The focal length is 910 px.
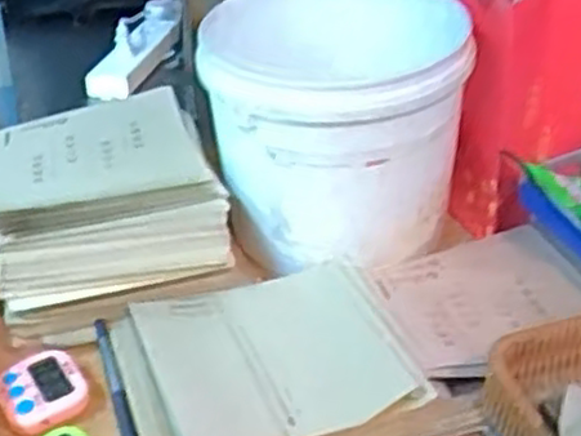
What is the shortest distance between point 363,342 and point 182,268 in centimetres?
15.3

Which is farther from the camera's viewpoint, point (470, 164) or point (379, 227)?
point (470, 164)

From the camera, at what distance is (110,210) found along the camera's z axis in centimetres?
69.3

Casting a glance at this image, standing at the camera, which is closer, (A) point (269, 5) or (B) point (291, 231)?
(B) point (291, 231)

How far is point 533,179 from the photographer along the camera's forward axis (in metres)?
0.729

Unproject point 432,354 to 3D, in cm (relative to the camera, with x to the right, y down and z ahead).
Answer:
(9.7, 9.3, 63.1)

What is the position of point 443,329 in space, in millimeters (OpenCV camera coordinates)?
(110, 80, 662)

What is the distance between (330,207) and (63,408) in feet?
0.813

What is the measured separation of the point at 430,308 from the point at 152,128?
0.943 feet

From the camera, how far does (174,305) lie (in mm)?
695

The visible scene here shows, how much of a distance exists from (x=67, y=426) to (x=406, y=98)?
12.87 inches

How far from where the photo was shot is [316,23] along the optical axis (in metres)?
0.832

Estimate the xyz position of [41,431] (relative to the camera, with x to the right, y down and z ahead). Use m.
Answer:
(-0.170, 0.146, 0.619)

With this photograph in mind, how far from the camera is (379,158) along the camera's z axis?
2.241 ft

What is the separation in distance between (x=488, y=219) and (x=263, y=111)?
0.756 feet

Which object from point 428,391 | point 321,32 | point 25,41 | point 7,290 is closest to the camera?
point 428,391

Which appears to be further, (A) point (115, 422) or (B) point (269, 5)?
(B) point (269, 5)

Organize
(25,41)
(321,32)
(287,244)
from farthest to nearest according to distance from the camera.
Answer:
1. (25,41)
2. (321,32)
3. (287,244)

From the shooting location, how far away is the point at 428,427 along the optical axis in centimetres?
56.3

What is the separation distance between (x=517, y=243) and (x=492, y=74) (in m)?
0.144

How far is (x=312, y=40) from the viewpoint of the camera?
84.5 cm

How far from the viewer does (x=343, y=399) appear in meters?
0.593

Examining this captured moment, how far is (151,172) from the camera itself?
2.458ft
